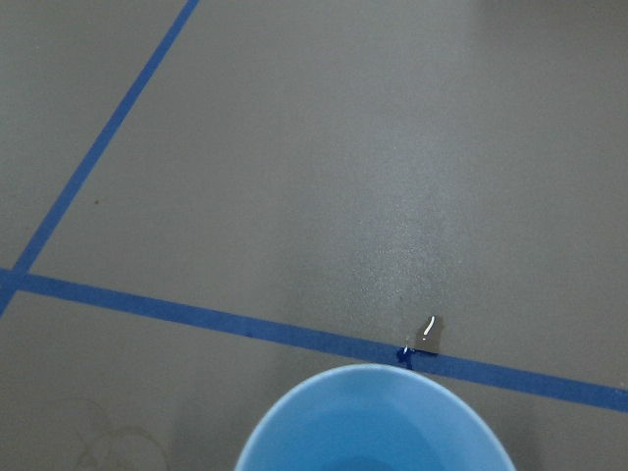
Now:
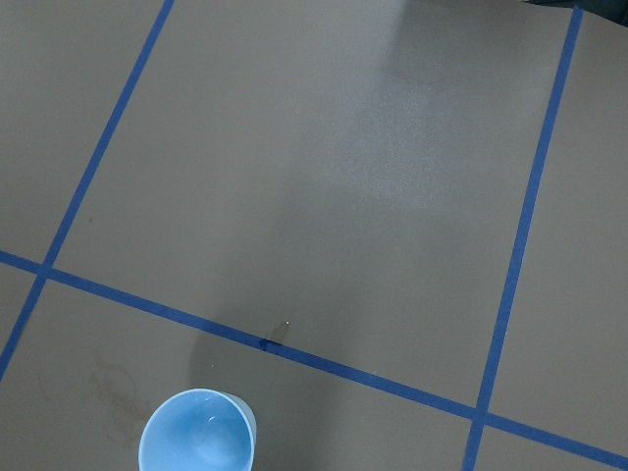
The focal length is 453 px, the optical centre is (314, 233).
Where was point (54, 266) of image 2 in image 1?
[30, 272]
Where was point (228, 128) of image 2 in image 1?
[293, 81]
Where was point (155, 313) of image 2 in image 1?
[202, 325]
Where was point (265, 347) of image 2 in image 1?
[409, 364]
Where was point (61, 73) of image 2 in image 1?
[70, 50]
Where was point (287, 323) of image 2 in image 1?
[435, 318]
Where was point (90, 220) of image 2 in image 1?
[97, 201]
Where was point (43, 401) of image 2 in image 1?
out of view
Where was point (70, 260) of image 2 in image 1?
[58, 258]
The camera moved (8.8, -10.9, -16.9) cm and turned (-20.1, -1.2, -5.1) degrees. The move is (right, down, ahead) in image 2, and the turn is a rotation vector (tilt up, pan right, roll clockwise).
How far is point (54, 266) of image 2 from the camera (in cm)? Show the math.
Match in image 1: (30, 272)
Lens distortion: small
Without the rotation = (30, 272) rotated by (20.1, 1.2, 5.1) degrees = (36, 84)
Shift in y = 84 - 266 = -182 px
Pixels from centre = 84 - 233 = -149 px
Depth = (focal length * move down - pixels from centre * move ahead) / shift = (453 * (-10.9) - (-149) * (-16.9)) / (-182) = (-4937.7 - 2518.1) / (-182) = -7455.8 / (-182) = 41.0 cm
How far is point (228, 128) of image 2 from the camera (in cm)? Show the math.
Match in image 1: (293, 81)
Lens distortion: small
Without the rotation = (293, 81) rotated by (20.1, 1.2, 5.1) degrees = (324, -130)
Shift in y = -130 - 128 = -258 px
Pixels from centre = -130 - 233 = -363 px
Depth = (focal length * move down - pixels from centre * move ahead) / shift = (453 * (-10.9) - (-363) * (-16.9)) / (-258) = (-4937.7 - 6134.7) / (-258) = -11072.4 / (-258) = 42.9 cm
